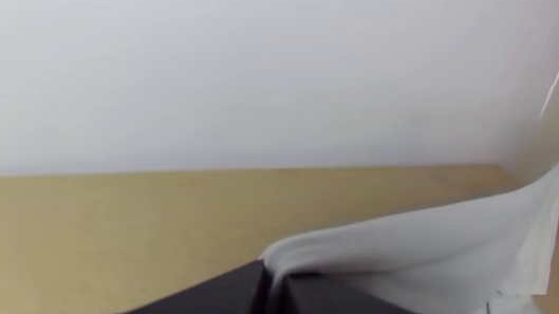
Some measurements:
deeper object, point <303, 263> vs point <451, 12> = point <451, 12>
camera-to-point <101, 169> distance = 46 centimetres
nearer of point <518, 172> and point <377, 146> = point <377, 146>
